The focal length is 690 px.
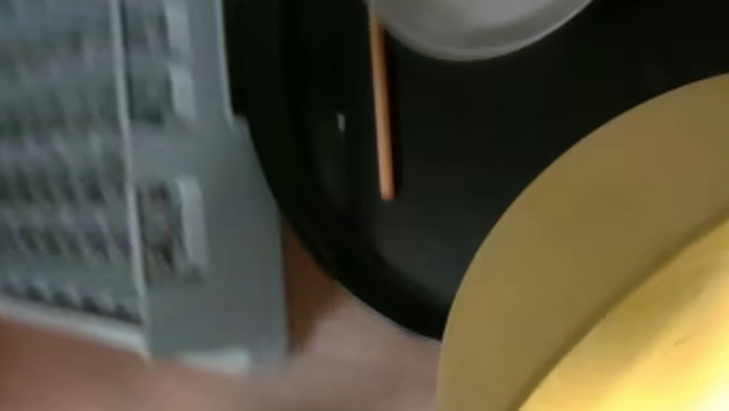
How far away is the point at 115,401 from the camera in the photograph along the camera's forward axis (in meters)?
0.683

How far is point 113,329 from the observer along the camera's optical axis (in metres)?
0.580

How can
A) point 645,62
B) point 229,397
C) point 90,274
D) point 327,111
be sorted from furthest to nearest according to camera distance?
point 90,274 > point 229,397 > point 327,111 > point 645,62

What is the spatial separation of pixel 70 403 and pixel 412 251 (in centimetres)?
52.5

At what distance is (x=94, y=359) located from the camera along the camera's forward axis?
70.9 centimetres

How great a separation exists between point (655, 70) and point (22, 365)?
0.804 m

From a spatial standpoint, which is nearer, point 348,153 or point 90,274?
point 348,153

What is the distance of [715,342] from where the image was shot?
133mm

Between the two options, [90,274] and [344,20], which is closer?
[344,20]

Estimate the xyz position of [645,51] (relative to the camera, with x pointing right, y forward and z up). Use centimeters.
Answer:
(12.3, 29.2, 6.7)

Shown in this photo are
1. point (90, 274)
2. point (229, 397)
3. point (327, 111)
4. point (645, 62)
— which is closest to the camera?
point (645, 62)

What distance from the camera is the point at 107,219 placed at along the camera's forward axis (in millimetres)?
580

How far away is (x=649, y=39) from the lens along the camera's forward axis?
0.950 feet

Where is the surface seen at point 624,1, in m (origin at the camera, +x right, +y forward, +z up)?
(0.115, 0.297, 0.091)

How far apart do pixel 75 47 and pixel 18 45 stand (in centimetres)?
9.7

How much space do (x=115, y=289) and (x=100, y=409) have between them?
0.628 ft

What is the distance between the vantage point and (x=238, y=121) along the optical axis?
1.524 feet

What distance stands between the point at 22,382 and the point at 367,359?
1.960ft

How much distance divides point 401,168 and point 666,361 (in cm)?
27.2

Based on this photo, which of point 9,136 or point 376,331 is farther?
point 9,136

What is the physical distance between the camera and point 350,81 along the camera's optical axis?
0.422m

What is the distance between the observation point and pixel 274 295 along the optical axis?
0.481 m

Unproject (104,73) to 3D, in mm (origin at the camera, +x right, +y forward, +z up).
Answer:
(-197, 550, 101)
